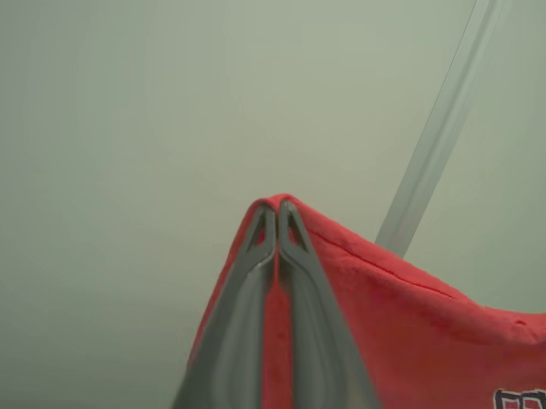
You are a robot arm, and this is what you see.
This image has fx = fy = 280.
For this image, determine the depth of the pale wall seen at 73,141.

394 millimetres, roughly.

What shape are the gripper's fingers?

They are long and tapered, narrowing to slim tips that meet in the middle.

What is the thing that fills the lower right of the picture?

It is a piece of red fabric, possibly a garment, with a dark and white print near the corner.

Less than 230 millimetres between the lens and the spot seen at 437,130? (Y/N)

N

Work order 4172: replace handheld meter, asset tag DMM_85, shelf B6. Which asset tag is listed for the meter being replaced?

The asset tag listed is DMM_85.

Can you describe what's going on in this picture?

A gripper with two grey fingers is pinching a piece of red fabric and holding it up so it drapes down. Behind it is a plain, pale greenish-grey surface with a lighter strip running diagonally on the right.

